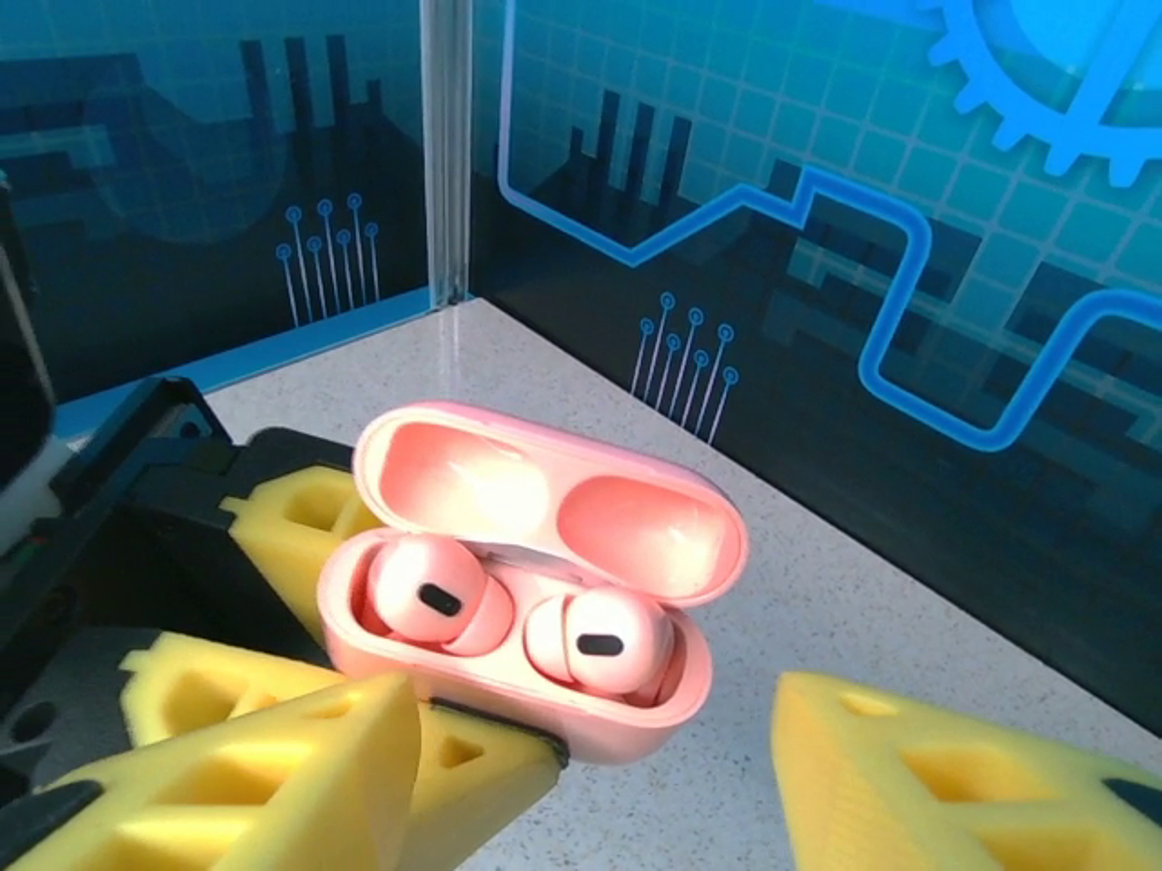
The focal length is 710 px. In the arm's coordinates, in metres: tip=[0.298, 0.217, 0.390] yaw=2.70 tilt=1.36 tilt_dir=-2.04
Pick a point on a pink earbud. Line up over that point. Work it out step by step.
Pink earbud: at (433, 594)
Spot straight below the gripper: (587, 736)
Offset right in the picture ≈ -0.023 m
Offset up in the picture ≈ 0.013 m
Picture right, in the arm's axes = (cos(yaw), sin(yaw)) = (cos(2.70), sin(2.70)) = (-0.904, 0.427)
Picture up, in the arm's axes = (-sin(yaw), cos(yaw)) = (-0.427, -0.904)
Move = offset right · picture right + offset up · picture up = -0.023 · (-0.904, 0.427) + 0.013 · (-0.427, -0.904) = (0.015, -0.022) m
Target = tip + move = (0.298, 0.217) + (0.015, -0.022) = (0.313, 0.195) m
Distance to move = √(0.015² + (-0.022)²) = 0.027 m
Lined up before moving (within 0.02 m)? 0.027 ≥ 0.02, so no
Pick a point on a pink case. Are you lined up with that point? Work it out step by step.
Pink case: at (563, 512)
Spot straight below the gripper: (587, 736)
Offset right in the picture ≈ -0.005 m
Offset up in the picture ≈ 0.027 m
Picture right, in the arm's axes = (cos(yaw), sin(yaw)) = (cos(2.70), sin(2.70)) = (-0.904, 0.427)
Picture up, in the arm's axes = (-sin(yaw), cos(yaw)) = (-0.427, -0.904)
Move = offset right · picture right + offset up · picture up = -0.005 · (-0.904, 0.427) + 0.027 · (-0.427, -0.904) = (-0.007, -0.027) m
Target = tip + move = (0.298, 0.217) + (-0.007, -0.027) = (0.291, 0.190) m
Distance to move = √((-0.007)² + (-0.027)²) = 0.028 m
Lined up (within 0.02 m)? 0.028 ≥ 0.02, so no
